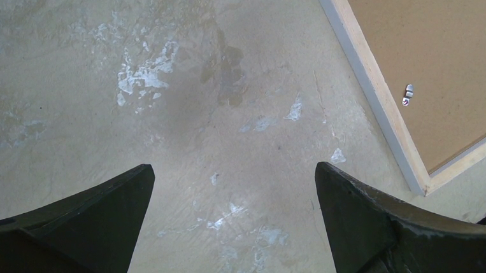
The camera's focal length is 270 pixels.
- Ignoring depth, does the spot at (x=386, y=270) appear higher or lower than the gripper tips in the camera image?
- lower
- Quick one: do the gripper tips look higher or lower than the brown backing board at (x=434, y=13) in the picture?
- lower
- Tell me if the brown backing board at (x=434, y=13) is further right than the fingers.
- yep
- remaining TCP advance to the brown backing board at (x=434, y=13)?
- about 20.2 cm
